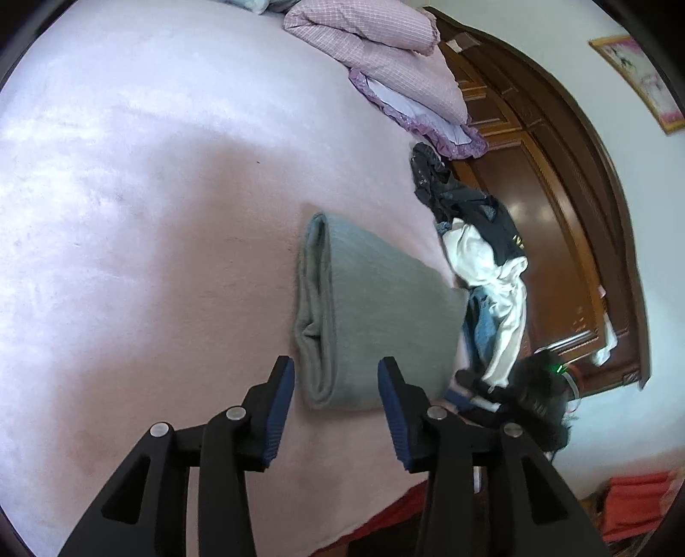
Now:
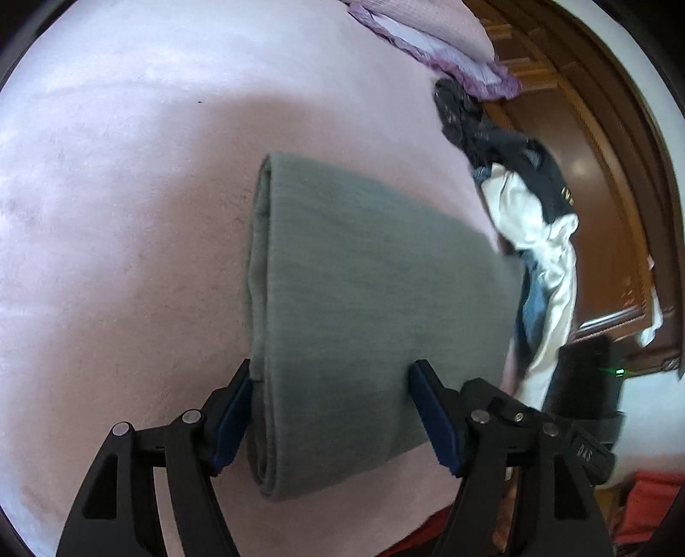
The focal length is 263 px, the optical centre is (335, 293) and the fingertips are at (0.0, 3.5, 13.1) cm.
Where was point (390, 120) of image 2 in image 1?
[377, 186]
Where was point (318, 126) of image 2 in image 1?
[332, 191]
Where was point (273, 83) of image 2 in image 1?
[302, 154]
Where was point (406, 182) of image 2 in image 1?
[389, 235]
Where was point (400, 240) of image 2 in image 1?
[391, 276]
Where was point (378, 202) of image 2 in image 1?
[378, 249]
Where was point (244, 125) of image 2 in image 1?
[287, 187]
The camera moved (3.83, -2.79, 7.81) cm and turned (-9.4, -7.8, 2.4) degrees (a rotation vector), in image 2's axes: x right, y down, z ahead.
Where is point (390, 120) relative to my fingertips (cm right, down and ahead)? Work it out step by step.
Match in image 1: (377, 186)
Lens distortion: too large to triangulate
Depth ≈ 22.4 cm
Right of the camera ≈ 5.7 cm
Down from the camera ≈ -17.7 cm
Offset = (right, down, depth) − fingertips = (5.7, -17.7, 22.4) − (0.0, 3.5, 13.1) = (5.7, -21.2, 9.3) cm
Between the fingers? no
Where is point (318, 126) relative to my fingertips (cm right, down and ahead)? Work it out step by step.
Match in image 1: (332, 191)
Lens distortion: large, but it mostly cancels out here
Corrected for the turn = (332, 191) rotated by (9.4, 7.8, -2.4) degrees = (364, 136)
Parallax in x = 364 − 318 = 46 px
Pixels from centre = 364 − 335 = 29 px
Depth = (focal length × move right − pixels from centre × move ahead) / parallax = (263 × 3.83 − 29 × 7.81) / 46 = (1007.29 − 226.49) / 46 = 780.8 / 46 = 17.0 cm
Right of the camera ≈ -1.3 cm
Down from the camera ≈ -12.6 cm
Offset = (right, down, depth) − fingertips = (-1.3, -12.6, 17.0) − (0.0, 3.5, 13.1) = (-1.3, -16.1, 3.9) cm
Between the fingers? no
